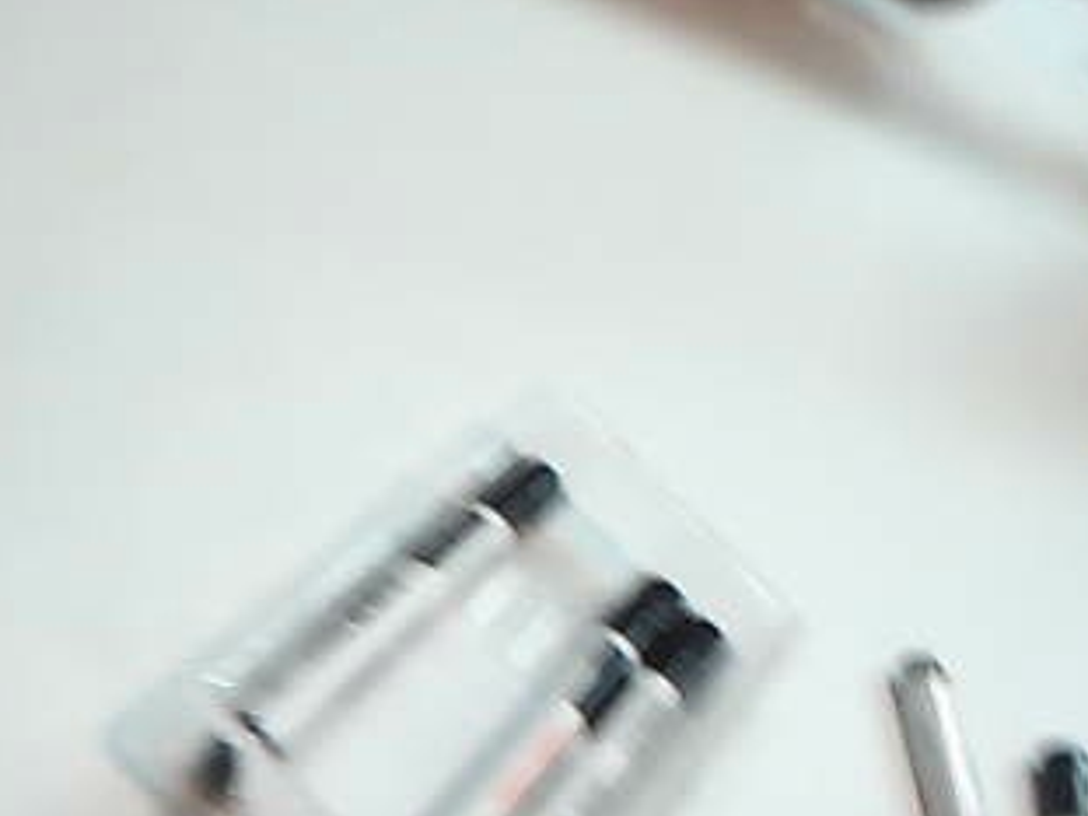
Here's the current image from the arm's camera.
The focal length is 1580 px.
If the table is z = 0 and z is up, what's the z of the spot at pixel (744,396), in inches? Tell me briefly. It's 0.0 inches up.
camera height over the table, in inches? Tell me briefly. The camera is at 11.4 inches.
